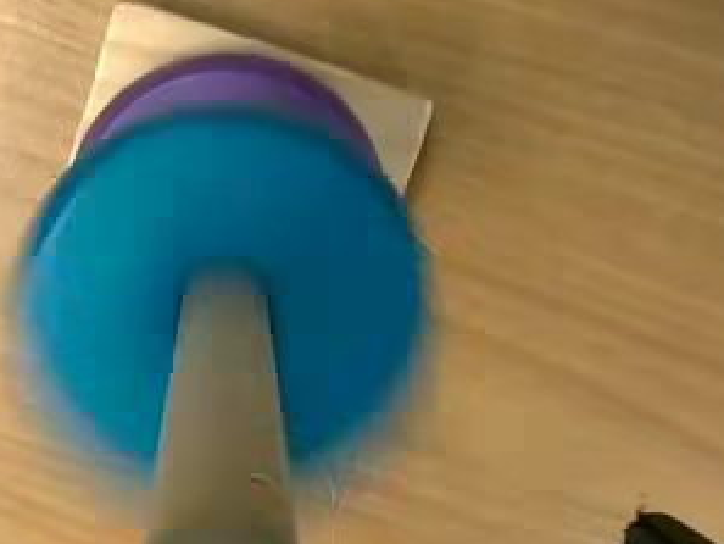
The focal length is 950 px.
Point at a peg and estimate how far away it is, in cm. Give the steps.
Pixel: (223, 464)
Endpoints: (159, 464), (286, 464)
Apparent size = 286 - 159 = 127 px
Real size ≈ 1.3 cm
Depth = focal length · real size / apparent size = 950 · 1.3 / 127 = 9.7 cm
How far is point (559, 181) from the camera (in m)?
0.263
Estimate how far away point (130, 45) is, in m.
0.233
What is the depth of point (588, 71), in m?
0.256
